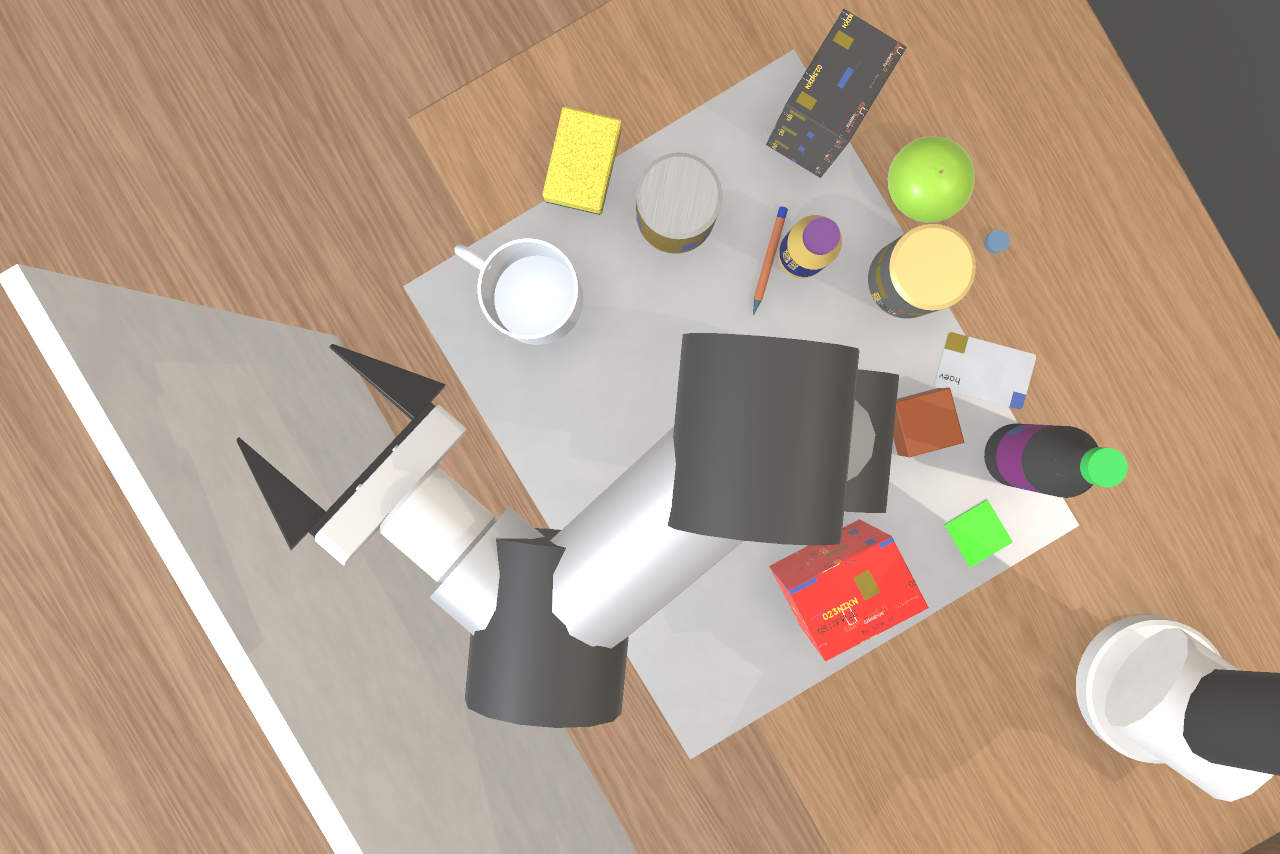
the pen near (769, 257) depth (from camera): 45.8 in
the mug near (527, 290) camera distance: 46.0 in
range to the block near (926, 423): 44.2 in
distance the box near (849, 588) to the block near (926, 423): 7.4 in
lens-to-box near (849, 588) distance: 40.4 in
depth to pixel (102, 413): 40.1 in
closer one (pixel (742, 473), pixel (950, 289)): pixel (742, 473)
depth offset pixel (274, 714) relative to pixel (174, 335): -10.6 in
